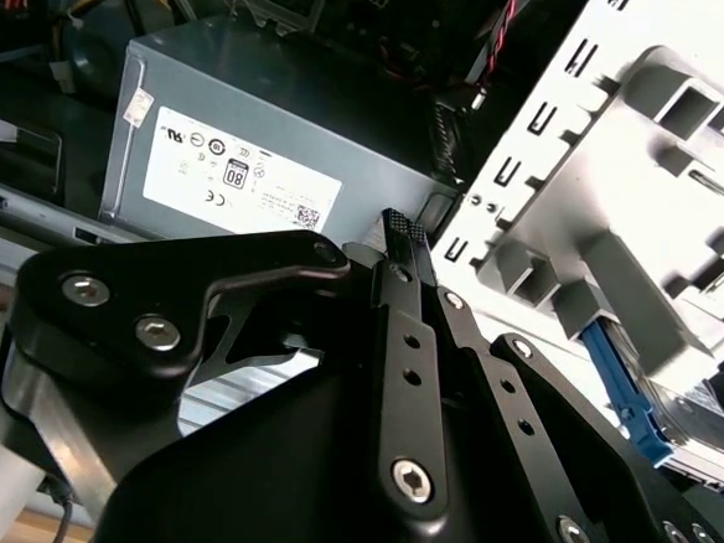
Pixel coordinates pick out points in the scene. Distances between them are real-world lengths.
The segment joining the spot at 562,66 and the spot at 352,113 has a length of 4 inches.
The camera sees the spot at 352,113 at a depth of 9 inches.
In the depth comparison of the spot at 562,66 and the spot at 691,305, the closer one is the spot at 562,66.
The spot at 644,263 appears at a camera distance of 15 inches.
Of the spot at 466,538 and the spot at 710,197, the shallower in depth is the spot at 466,538.
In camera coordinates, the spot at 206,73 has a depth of 7 inches.
